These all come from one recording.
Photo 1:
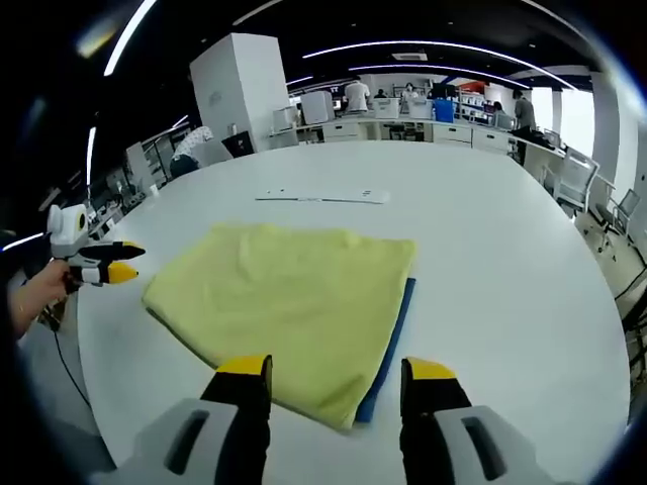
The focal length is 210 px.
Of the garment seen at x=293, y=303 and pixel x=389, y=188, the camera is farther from pixel x=389, y=188.
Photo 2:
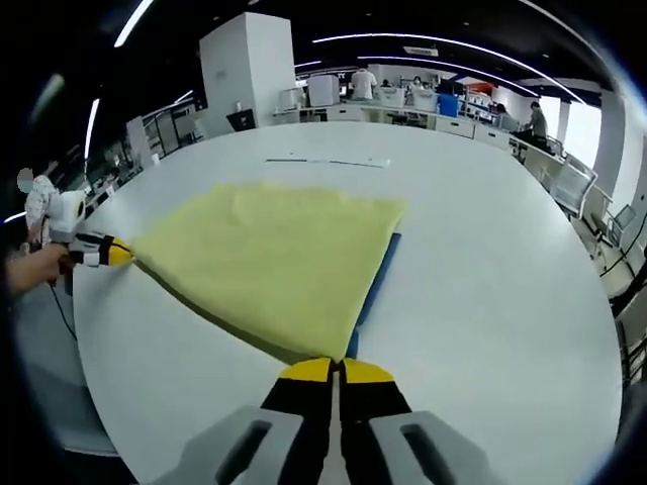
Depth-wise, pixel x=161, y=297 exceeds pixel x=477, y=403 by 83 millimeters.
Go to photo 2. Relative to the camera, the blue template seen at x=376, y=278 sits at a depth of 176 millimeters.
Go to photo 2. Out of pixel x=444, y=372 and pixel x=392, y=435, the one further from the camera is pixel x=444, y=372.
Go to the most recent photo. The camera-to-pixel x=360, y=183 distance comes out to 321 millimeters.
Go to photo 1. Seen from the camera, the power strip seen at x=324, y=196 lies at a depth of 403 millimeters.
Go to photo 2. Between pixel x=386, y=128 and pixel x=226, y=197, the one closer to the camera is pixel x=226, y=197.
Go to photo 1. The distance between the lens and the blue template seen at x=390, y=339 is 158 millimeters.
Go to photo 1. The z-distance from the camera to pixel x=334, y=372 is 148 millimeters.
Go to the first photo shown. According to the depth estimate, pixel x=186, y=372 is 156 millimeters from the camera.
